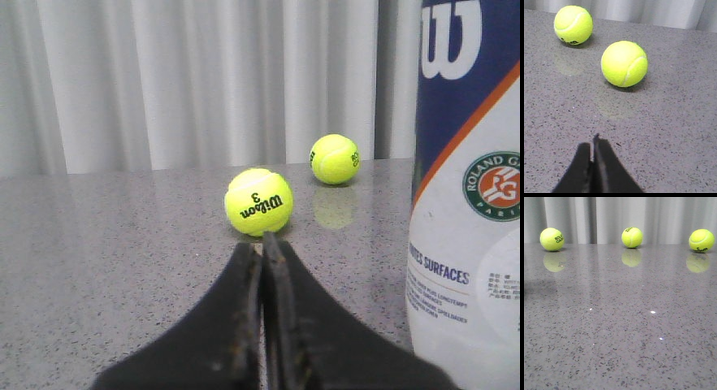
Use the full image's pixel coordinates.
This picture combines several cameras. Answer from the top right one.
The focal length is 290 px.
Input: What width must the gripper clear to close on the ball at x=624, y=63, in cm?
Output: 6.6 cm.
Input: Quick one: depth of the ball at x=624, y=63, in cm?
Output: 39.1 cm.
